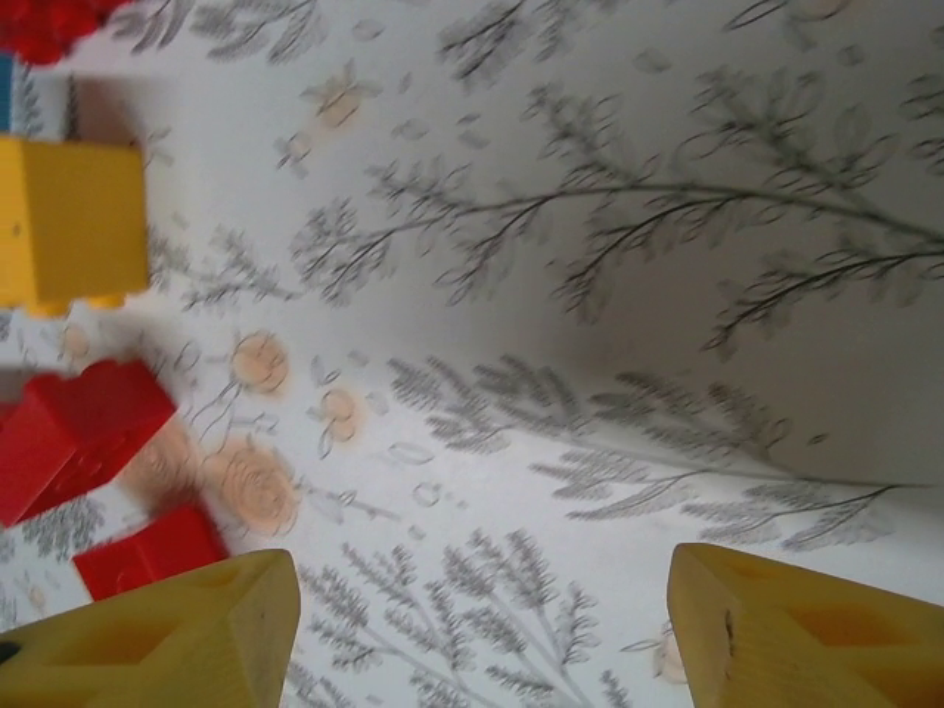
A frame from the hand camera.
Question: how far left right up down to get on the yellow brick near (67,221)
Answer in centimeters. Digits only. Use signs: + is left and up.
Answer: 10, 4

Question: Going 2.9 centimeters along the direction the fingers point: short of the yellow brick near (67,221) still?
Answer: yes

